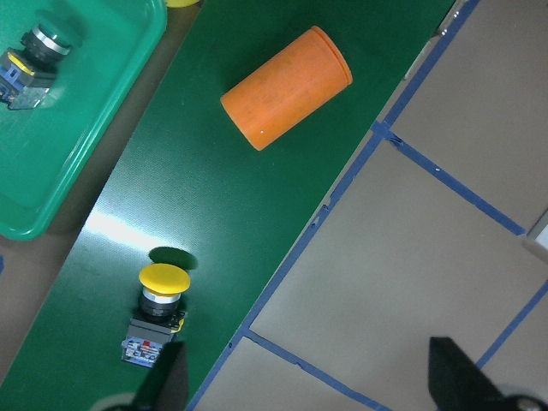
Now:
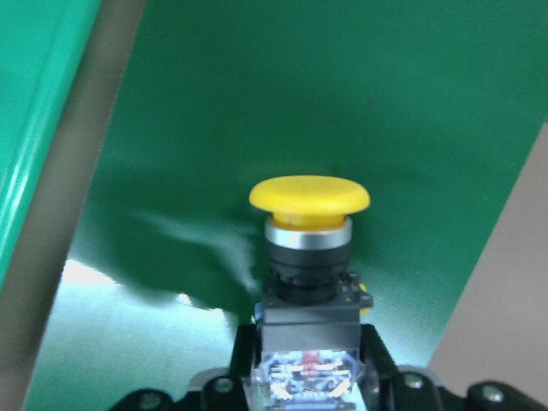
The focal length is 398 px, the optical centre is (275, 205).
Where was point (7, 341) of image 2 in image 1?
[66, 218]
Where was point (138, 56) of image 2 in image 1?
[162, 85]
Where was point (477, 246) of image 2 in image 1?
[314, 206]
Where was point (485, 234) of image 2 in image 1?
[319, 200]
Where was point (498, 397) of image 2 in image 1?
on the gripper
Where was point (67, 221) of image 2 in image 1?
[113, 158]
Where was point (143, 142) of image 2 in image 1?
[158, 123]
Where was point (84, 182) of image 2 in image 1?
[126, 138]
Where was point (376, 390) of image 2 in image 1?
on the gripper
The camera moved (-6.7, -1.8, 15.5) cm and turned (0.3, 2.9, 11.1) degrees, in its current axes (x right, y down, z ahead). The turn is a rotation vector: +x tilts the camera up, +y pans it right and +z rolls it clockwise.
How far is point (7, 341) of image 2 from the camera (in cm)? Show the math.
Match in image 1: (66, 218)
Lens distortion: small
With the camera's turn undone = (66, 218) rotated by (-0.3, -2.9, -11.1) degrees = (46, 264)
Shift in y = 264 − 341 = -77 px
Pixels from centre = 264 − 205 = 59 px
Depth = (focal length × move down − pixels from centre × move ahead) / shift = (398 × (-1.8) − 59 × 15.5) / (-77) = (-716.4 − 914.5) / (-77) = -1630.9 / (-77) = 21.2 cm
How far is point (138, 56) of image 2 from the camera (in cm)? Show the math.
Match in image 1: (162, 85)
Lens distortion: small
With the camera's turn undone = (162, 85) rotated by (-0.3, -2.9, -11.1) degrees = (119, 112)
Shift in y = 112 − 56 = 56 px
Pixels from centre = 112 − 205 = -93 px
Depth = (focal length × move down − pixels from centre × move ahead) / shift = (398 × (-1.8) − (-93) × 15.5) / 56 = (-716.4 − (-1441.5)) / 56 = 725.1 / 56 = 12.9 cm
